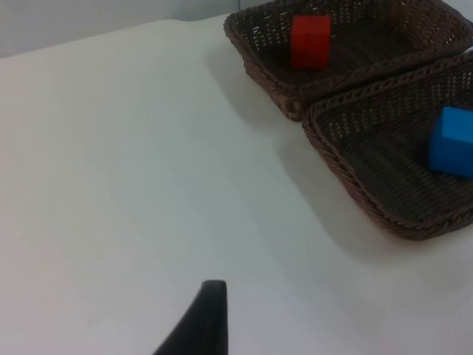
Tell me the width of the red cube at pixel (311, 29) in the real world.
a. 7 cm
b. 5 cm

b.

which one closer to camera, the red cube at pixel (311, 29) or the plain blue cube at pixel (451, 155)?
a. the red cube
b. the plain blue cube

b.

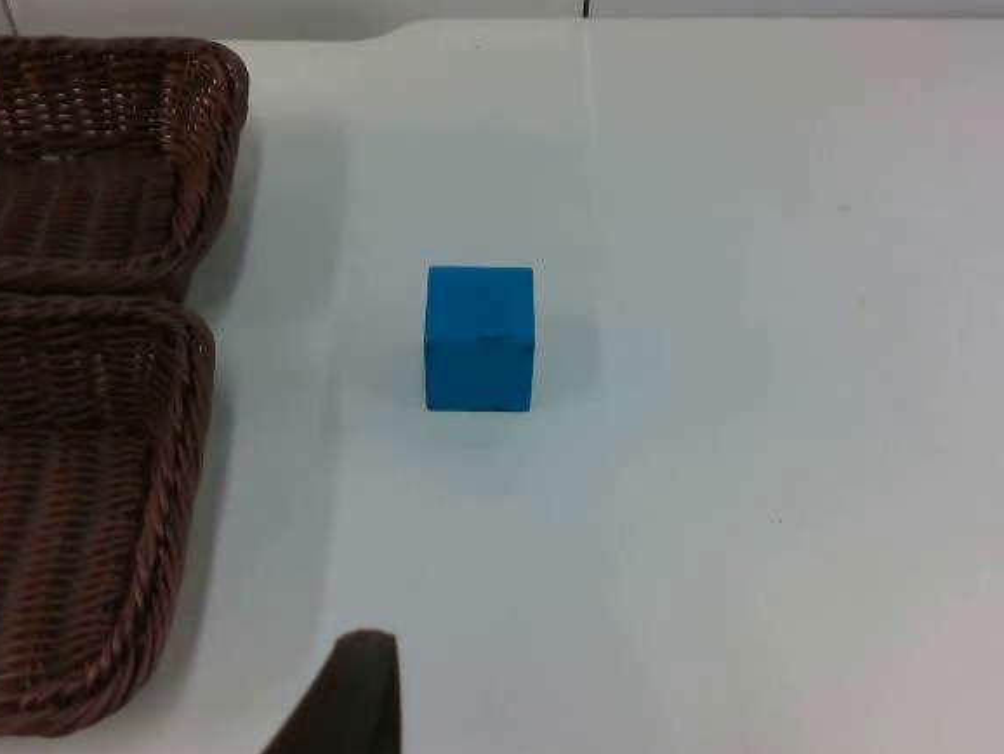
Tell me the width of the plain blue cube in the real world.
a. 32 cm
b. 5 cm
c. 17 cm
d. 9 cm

b.

